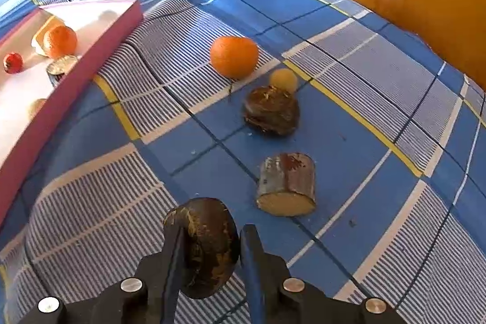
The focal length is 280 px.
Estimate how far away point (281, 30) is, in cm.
27.4
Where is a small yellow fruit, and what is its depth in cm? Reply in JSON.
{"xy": [283, 79], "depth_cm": 21.3}
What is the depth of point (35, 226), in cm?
14.7
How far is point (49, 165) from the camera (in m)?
0.19
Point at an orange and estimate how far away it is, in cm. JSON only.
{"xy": [233, 55], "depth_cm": 21.2}
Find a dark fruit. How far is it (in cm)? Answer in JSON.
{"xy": [213, 241], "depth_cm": 10.9}
